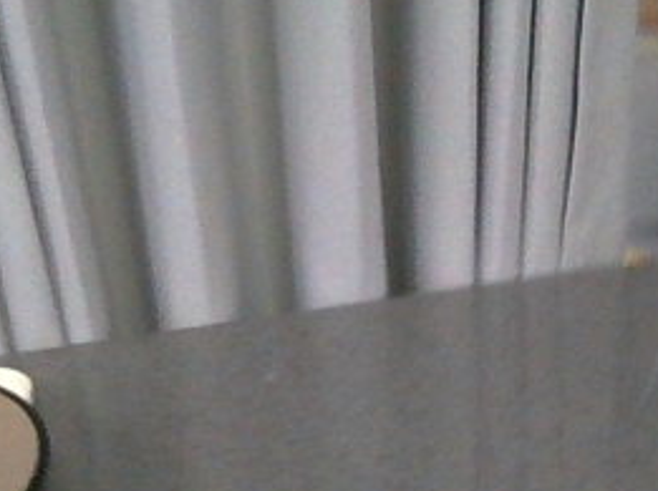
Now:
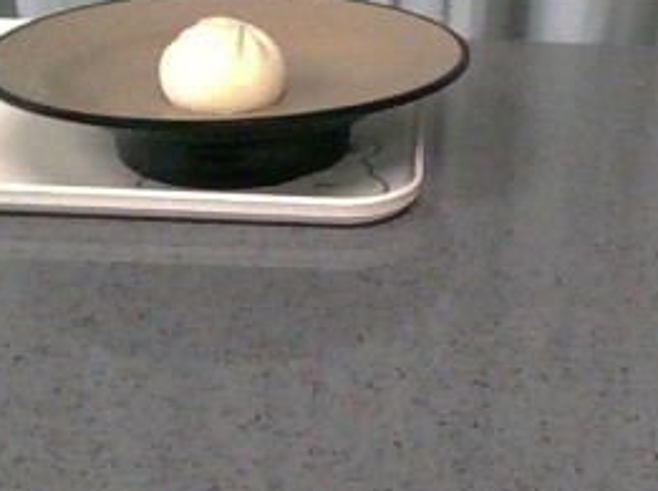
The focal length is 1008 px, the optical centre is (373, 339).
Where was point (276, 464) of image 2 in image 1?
out of view
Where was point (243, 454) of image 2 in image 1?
out of view
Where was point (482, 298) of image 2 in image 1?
out of view
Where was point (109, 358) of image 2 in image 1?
out of view
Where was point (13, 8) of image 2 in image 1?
out of view
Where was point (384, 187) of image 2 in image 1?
out of view
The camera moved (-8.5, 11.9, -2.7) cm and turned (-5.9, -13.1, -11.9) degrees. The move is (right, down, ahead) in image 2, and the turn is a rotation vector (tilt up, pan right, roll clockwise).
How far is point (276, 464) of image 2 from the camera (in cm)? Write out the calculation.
Same point in image 1: out of view, so can't triangulate
Depth: about 28.9 cm
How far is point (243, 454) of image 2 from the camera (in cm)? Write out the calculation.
Same point in image 1: out of view, so can't triangulate
Depth: about 29.2 cm
